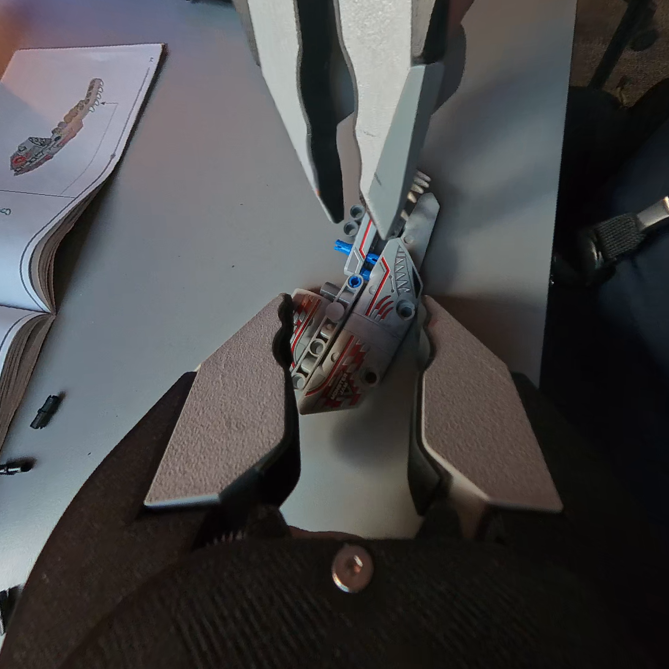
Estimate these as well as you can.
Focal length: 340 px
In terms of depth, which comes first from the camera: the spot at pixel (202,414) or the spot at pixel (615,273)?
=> the spot at pixel (202,414)
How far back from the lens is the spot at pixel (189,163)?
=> around 20 cm
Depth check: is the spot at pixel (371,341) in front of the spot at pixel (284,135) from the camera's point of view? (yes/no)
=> yes
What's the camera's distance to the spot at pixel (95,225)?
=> around 21 cm
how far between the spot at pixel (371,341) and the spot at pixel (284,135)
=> around 14 cm
